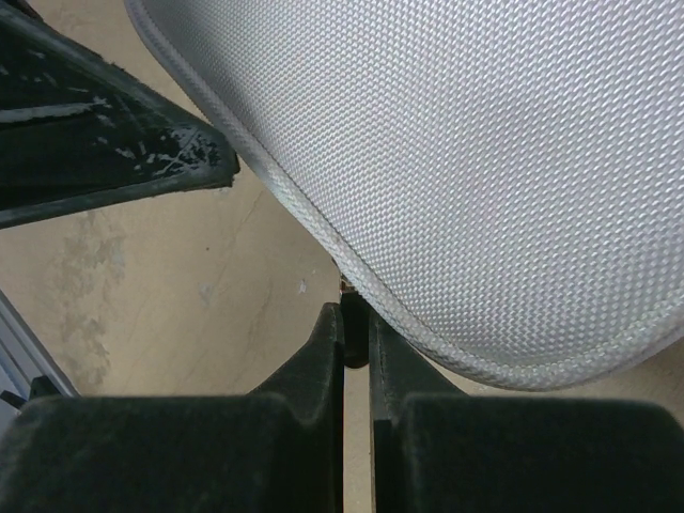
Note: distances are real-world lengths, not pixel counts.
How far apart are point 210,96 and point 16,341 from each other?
0.483m

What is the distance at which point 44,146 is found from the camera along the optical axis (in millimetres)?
112

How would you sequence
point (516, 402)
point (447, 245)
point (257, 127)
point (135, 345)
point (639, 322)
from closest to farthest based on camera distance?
point (516, 402)
point (639, 322)
point (447, 245)
point (257, 127)
point (135, 345)

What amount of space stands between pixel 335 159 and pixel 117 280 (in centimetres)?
31.1

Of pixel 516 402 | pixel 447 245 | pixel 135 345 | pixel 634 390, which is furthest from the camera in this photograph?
pixel 135 345

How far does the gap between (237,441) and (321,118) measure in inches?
4.03

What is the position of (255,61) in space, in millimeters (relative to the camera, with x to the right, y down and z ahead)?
(-25, -56, 136)

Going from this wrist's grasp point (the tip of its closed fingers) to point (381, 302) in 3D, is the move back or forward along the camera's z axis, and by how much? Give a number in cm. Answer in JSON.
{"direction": "back", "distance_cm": 3.8}

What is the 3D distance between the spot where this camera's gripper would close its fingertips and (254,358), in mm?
155

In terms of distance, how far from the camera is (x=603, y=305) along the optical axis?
8.6 centimetres

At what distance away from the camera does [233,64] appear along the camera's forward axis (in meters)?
0.142

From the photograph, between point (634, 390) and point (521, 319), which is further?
point (634, 390)

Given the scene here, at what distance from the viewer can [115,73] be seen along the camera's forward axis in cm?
11.3

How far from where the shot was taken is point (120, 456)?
33 millimetres

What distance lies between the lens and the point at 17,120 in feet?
0.358

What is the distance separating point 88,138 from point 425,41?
0.274 feet

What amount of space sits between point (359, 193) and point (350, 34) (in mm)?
40

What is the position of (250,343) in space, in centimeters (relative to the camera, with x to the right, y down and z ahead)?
(-5.6, 5.3, 28.6)

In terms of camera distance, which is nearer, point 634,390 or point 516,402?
point 516,402

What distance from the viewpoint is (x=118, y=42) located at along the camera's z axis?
0.348 m

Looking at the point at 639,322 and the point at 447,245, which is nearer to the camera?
the point at 639,322

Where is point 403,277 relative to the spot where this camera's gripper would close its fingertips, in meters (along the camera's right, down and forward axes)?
(0.009, -0.013, -0.039)

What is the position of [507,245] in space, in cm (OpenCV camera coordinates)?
(3.5, -0.2, 9.7)

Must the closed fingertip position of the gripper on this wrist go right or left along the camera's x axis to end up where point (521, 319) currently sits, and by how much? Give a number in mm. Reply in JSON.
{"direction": "right", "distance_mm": 32}

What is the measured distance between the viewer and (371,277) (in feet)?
0.379

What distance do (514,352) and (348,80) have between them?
0.076m

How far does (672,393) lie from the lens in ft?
0.517
